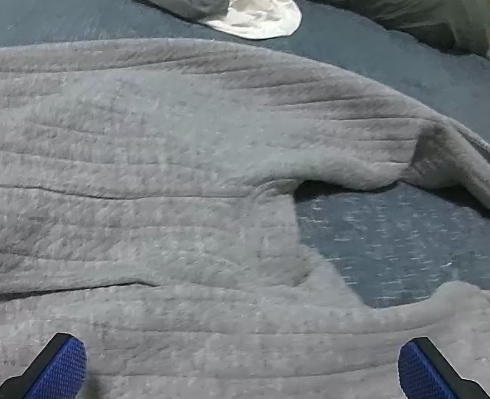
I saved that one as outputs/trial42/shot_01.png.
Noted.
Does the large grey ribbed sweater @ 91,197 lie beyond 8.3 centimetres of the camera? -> Yes
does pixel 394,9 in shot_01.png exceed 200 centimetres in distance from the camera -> No
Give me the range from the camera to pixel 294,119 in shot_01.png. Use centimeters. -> 30.6 centimetres
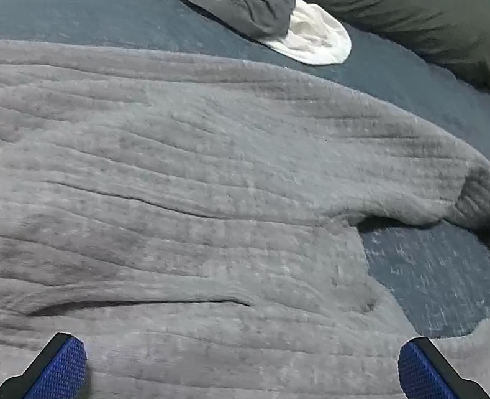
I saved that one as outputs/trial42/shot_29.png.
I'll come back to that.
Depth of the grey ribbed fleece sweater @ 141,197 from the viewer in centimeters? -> 18.8 centimetres
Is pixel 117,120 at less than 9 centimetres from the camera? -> No
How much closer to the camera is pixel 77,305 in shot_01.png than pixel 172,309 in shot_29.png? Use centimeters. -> 2.3 centimetres
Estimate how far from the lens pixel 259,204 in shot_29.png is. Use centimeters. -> 22.4 centimetres
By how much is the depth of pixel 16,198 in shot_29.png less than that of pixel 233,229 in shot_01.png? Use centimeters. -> 6.8 centimetres
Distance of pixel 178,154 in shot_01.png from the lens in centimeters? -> 22.0 centimetres
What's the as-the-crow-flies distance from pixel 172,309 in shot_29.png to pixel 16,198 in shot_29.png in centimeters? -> 8.8 centimetres
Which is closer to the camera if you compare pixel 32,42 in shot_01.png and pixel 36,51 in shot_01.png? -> Pixel 36,51 in shot_01.png
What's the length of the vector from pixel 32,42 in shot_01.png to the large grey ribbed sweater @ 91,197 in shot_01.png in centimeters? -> 24.7 centimetres
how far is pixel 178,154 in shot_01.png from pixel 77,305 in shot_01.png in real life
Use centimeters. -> 10.5 centimetres
